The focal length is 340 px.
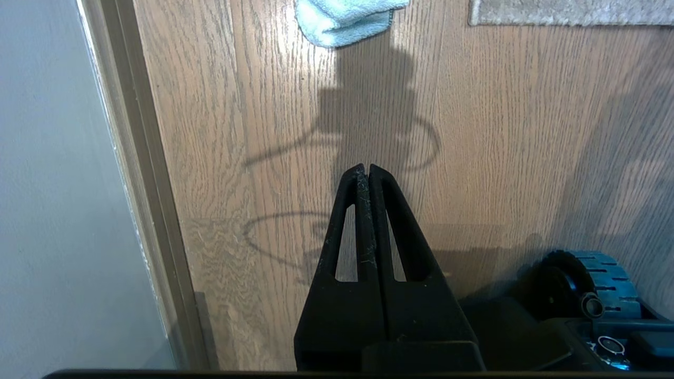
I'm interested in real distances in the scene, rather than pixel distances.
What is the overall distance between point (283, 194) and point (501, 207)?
32.4cm

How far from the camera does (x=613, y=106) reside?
443mm

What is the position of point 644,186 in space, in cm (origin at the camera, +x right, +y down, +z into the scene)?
(43.8, -1.4, 48.7)

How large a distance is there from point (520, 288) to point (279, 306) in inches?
15.95

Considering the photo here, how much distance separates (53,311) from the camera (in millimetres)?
324

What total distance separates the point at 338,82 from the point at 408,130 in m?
0.11

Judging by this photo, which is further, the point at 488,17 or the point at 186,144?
the point at 186,144

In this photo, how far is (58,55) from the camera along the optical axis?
1.038 feet

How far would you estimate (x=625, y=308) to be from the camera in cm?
41.8

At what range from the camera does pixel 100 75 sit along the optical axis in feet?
1.20

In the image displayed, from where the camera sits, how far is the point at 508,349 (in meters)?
0.39

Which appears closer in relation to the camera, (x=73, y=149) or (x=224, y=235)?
(x=73, y=149)

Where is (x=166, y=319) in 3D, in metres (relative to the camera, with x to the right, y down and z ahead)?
(-0.260, 0.187, 0.517)

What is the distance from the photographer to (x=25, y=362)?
0.30m

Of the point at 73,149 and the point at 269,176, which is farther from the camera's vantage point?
the point at 269,176

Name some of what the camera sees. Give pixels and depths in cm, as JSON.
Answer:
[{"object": "cloth", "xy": [345, 18], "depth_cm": 37.5}]

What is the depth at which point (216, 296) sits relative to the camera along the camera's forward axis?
1.930 feet

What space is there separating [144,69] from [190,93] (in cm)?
6.0
